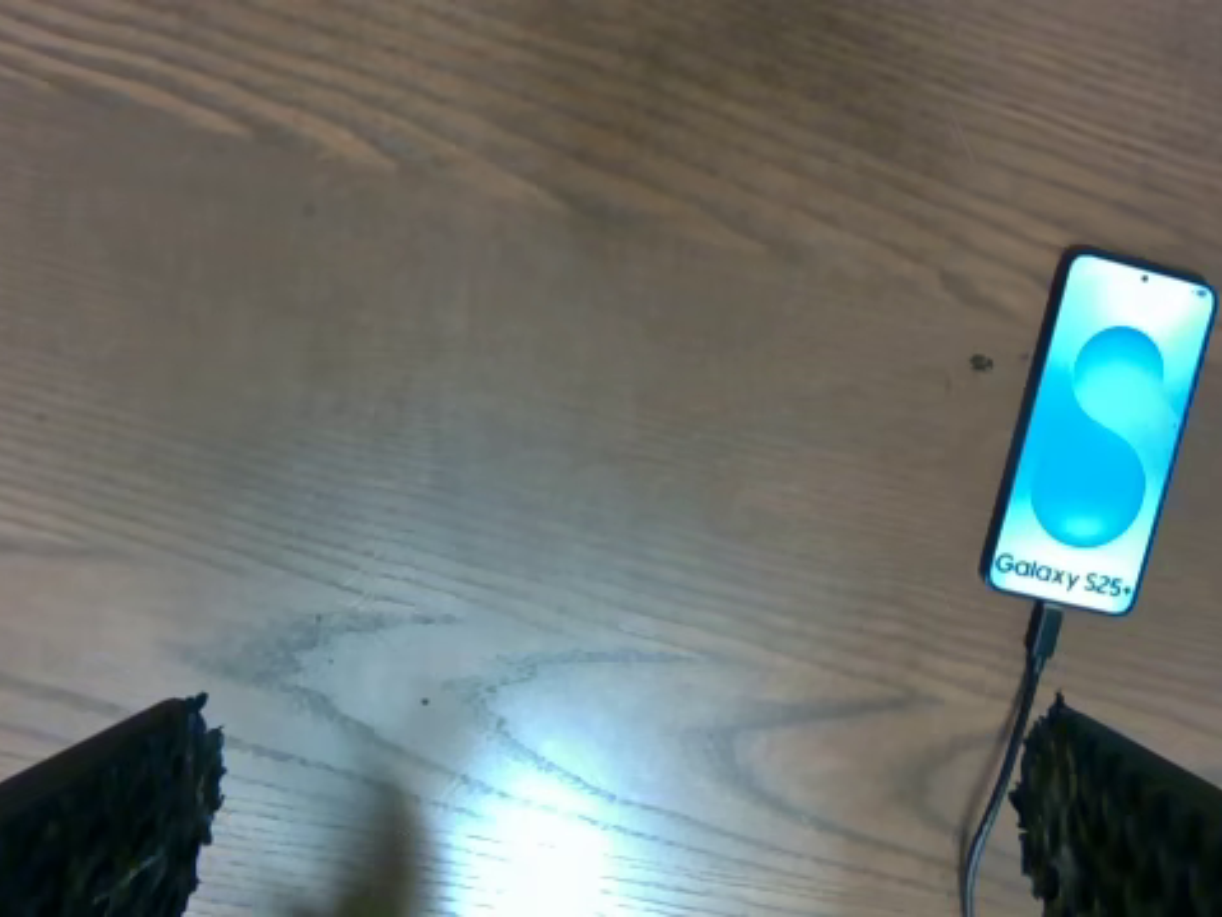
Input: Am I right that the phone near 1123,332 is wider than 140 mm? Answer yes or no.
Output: No
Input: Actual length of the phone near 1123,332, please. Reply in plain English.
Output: About 161 mm.
